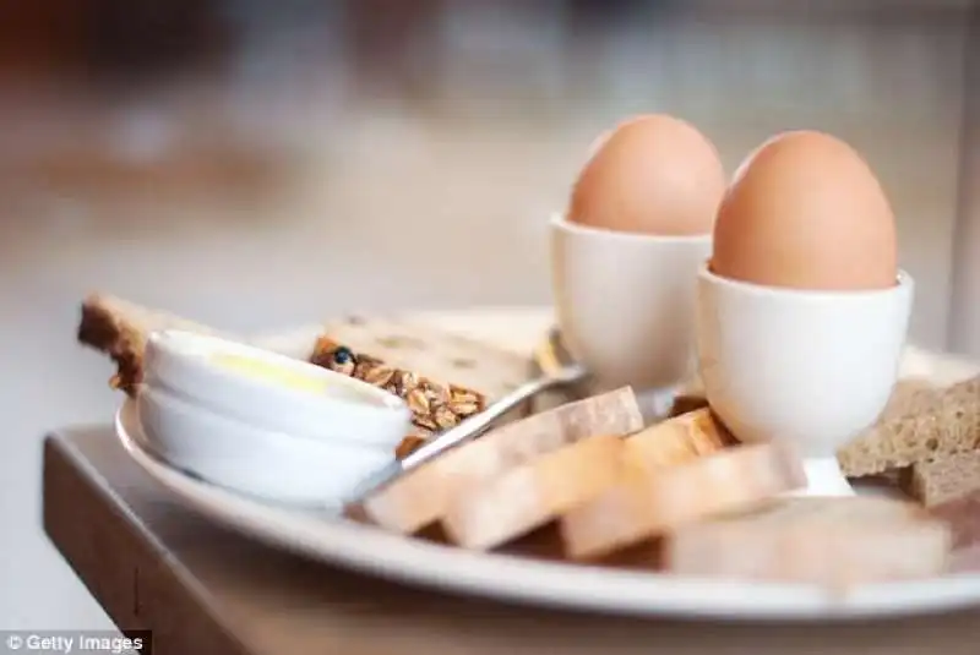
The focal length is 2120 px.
**Question:** How wide does the hand have to open to take the white egg cup at column 800, row 364?
**Answer:** 47 mm

**Question:** What is the length of the small white bowl at column 272, row 389 at its widest or tallest, whichever is longer?
**Answer:** 61 mm

**Question:** Which one's nearer, the toasted bread slice at column 572, row 479 or the metal spoon?
**Answer:** The toasted bread slice

